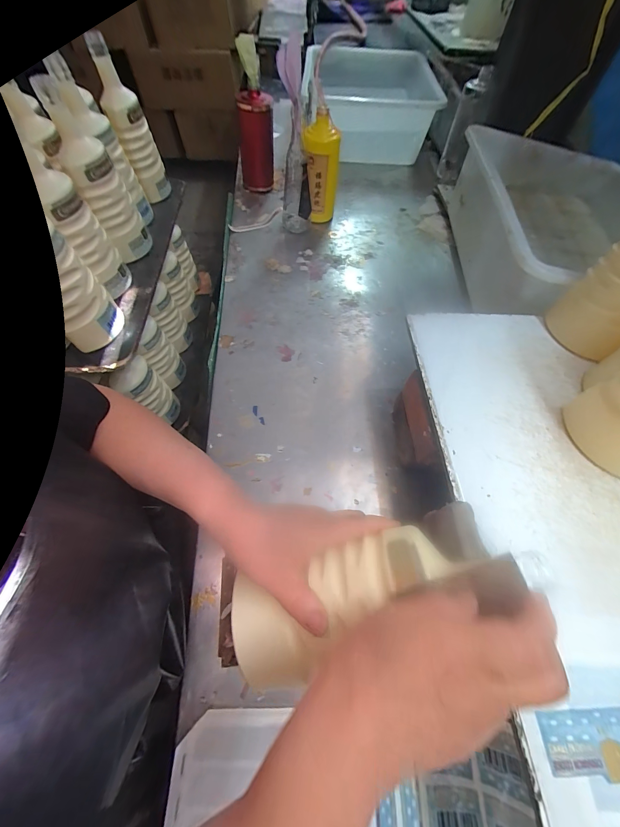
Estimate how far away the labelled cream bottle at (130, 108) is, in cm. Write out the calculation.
Edge pixels: (84, 33), (167, 197)
True size ≈ 34.8 cm
Size in pixels = √((167 - 84)² + (197 - 33)²) = 184 px
Focal length ≈ 300 px
Depth = focal length × true size / size in pixels = 300 × 34.8 / 184 = 56.7 cm
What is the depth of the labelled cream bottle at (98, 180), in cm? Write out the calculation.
Edge pixels: (34, 77), (142, 257)
True size ≈ 34.6 cm
Size in pixels = √((142 - 34)² + (257 - 77)²) = 210 px
Depth = focal length × true size / size in pixels = 300 × 34.6 / 210 = 49.4 cm
